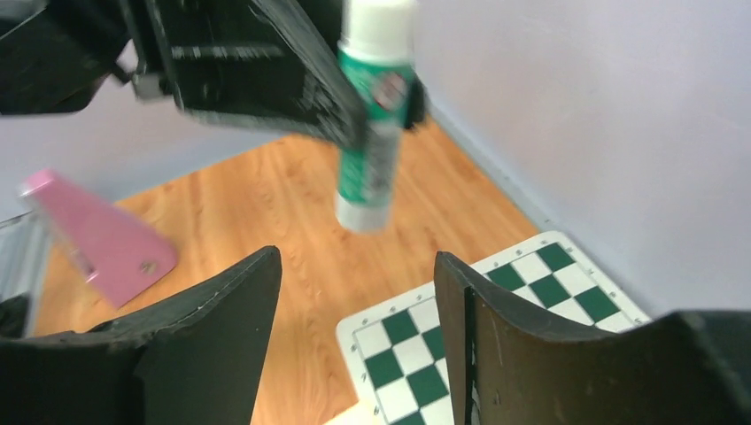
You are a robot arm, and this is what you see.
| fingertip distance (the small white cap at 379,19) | 87 mm. |
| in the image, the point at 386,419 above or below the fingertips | Below. |
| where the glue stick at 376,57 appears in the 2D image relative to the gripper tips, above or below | Above. |
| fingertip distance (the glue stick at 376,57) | 78 mm. |
